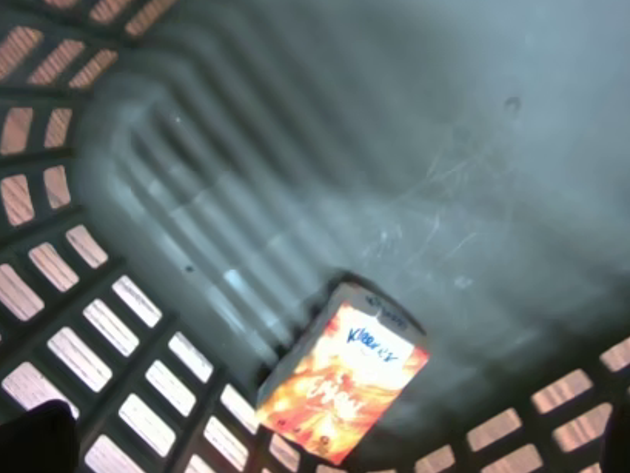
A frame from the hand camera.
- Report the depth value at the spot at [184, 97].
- 22.0 cm
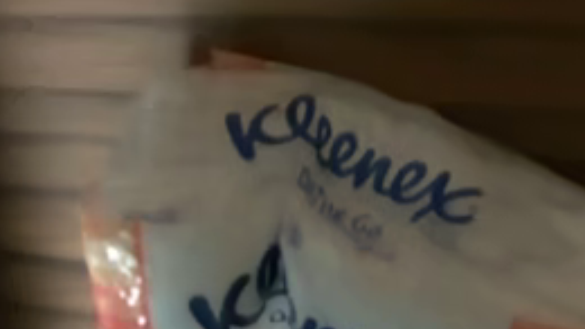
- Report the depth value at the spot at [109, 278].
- 8.1 cm
